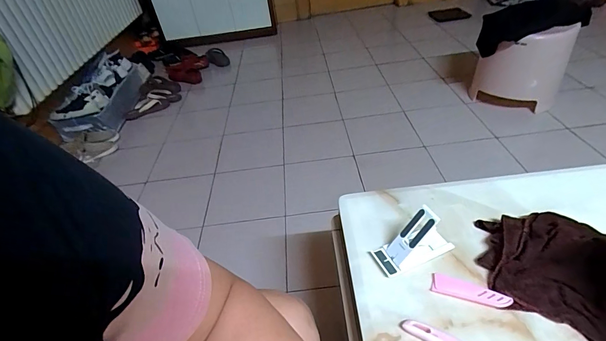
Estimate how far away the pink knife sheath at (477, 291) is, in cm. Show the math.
Edge pixels: (432, 281), (512, 304)
Real size ≈ 11.5 cm
Size in the image = √((512 − 432)² + (304 − 281)²) = 83 px
Focal length ≈ 340 px
Depth = focal length × real size / size in the image = 340 × 11.5 / 83 = 47.1 cm
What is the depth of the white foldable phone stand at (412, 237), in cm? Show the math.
Edge pixels: (377, 264), (440, 219)
Real size ≈ 11.4 cm
Size in the image = √((440 − 377)² + (264 − 219)²) = 77 px
Depth = focal length × real size / size in the image = 340 × 11.4 / 77 = 50.3 cm
